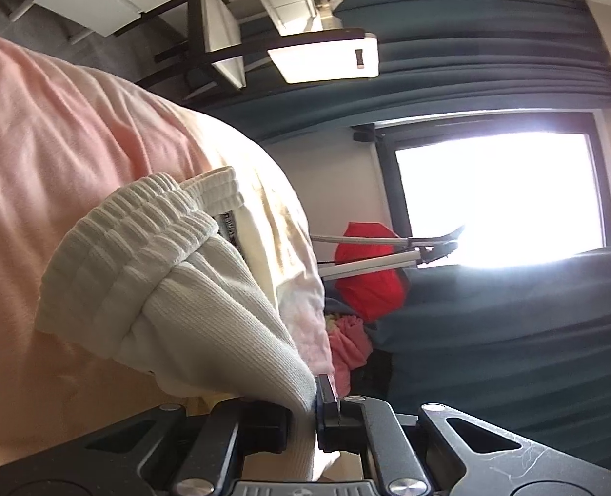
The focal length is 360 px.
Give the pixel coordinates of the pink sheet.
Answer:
(7, 161)

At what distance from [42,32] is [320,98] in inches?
51.21

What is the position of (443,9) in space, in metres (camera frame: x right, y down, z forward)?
(0.740, -1.321, 1.566)

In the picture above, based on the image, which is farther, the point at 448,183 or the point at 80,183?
the point at 448,183

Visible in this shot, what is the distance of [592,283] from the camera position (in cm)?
153.0

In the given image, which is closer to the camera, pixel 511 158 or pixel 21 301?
pixel 21 301

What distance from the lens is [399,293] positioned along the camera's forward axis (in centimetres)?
148.3

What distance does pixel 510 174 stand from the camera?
1.761 m

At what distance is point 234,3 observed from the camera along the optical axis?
152.0 centimetres

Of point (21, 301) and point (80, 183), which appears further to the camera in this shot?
point (80, 183)

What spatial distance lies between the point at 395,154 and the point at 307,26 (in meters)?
0.851

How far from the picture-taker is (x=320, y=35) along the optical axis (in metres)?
1.057

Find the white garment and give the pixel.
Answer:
[182, 307]

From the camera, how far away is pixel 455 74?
1.613m

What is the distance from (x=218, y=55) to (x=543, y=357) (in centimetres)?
208.1

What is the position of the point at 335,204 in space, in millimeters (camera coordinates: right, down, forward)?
(153, -224, 1855)

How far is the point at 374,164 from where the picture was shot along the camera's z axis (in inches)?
71.84

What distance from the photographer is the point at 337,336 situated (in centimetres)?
153.9

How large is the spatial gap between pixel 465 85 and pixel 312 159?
0.897 meters
